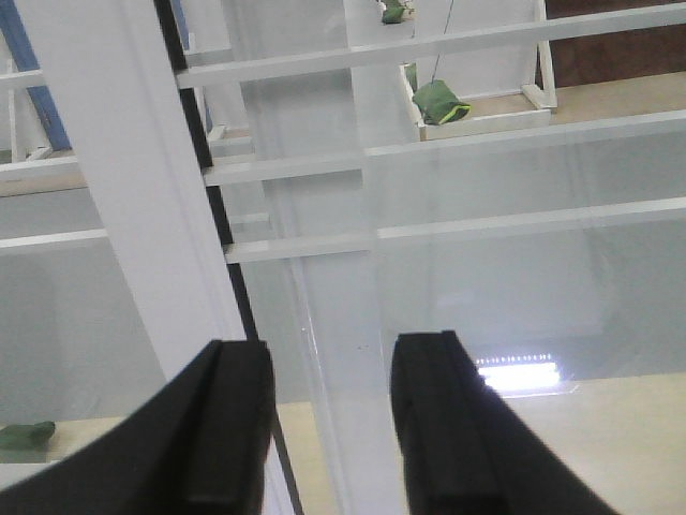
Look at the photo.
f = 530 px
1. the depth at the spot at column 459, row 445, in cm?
7.9 centimetres
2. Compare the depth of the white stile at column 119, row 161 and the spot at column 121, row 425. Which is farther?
The white stile at column 119, row 161
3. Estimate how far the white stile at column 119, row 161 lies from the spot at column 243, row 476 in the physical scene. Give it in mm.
326 millimetres
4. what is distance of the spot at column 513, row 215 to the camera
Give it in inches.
15.5 inches
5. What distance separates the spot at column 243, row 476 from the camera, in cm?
7.6 centimetres
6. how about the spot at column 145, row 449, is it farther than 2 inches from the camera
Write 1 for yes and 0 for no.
1
